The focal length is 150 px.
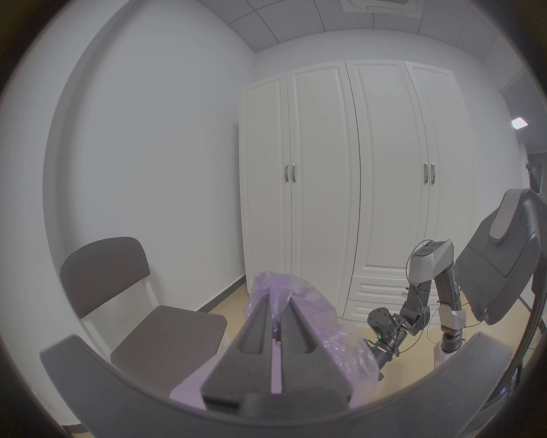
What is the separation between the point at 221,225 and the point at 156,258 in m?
0.574

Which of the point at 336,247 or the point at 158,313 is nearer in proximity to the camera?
the point at 158,313

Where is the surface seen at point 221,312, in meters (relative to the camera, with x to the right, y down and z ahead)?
(-0.424, 0.771, 1.056)

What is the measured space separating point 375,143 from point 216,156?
1.092 metres

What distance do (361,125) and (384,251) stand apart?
2.339 ft

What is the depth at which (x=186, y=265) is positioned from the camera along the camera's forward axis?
894 millimetres

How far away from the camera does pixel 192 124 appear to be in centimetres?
83.2

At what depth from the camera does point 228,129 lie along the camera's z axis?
45.35 inches

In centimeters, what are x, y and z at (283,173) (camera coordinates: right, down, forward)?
(6.9, -28.7, 89.5)

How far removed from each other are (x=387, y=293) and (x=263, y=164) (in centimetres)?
115.1

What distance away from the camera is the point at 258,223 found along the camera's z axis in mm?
1042

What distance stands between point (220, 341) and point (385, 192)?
1002mm

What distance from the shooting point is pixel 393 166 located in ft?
2.001

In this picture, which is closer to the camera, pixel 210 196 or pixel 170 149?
pixel 170 149

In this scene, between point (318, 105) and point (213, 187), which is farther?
point (213, 187)

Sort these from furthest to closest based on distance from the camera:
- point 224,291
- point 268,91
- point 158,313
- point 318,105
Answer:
point 224,291
point 268,91
point 318,105
point 158,313

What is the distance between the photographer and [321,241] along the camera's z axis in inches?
33.98

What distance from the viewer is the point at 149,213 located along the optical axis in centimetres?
66.7

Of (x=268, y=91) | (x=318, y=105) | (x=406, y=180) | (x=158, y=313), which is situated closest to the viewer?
(x=158, y=313)

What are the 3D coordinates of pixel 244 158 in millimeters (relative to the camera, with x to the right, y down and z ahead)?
(-205, -440, 1005)

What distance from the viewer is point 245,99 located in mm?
920

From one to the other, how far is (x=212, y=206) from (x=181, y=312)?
772 millimetres

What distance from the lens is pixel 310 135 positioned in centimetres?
78.1
